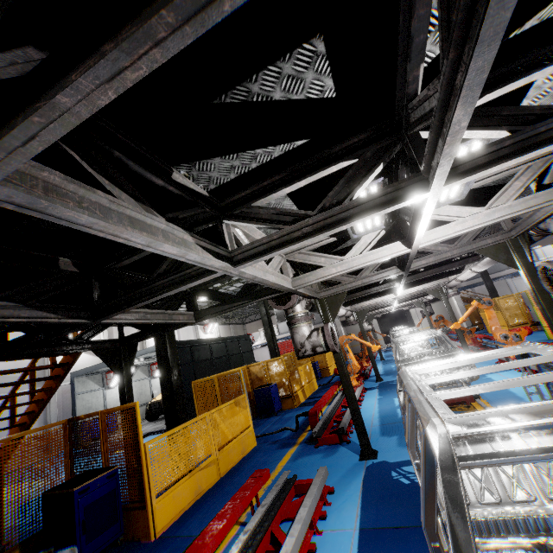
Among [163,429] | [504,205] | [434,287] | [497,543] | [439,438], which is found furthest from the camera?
[163,429]

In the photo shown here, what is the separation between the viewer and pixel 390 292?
32.0 feet

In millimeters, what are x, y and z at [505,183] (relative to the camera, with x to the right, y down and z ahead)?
(3907, -1588, 4727)

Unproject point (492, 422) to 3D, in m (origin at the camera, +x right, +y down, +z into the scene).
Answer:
(1.21, 0.82, 1.55)

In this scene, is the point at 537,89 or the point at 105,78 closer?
the point at 105,78

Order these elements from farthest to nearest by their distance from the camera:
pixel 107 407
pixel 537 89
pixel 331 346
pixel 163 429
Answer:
pixel 107 407 → pixel 163 429 → pixel 331 346 → pixel 537 89

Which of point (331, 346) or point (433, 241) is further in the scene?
point (331, 346)

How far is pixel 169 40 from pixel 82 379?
22.4m

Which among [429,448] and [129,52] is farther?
[429,448]

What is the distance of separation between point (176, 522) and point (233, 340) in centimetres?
1667

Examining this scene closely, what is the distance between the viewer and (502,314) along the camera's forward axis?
16375 millimetres

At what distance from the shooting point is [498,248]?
17.8 feet

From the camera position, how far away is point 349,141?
2.62m

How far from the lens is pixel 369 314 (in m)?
21.1

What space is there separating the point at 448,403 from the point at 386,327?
32303mm

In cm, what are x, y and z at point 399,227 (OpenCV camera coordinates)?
(208, -82, 467)

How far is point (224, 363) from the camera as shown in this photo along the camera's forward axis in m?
19.7

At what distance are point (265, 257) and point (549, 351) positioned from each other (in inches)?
115

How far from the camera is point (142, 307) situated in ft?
14.1

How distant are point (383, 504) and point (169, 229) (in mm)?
4818

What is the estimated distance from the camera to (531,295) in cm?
514

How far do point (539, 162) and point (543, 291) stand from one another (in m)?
2.56

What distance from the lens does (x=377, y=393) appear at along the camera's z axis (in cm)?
1081
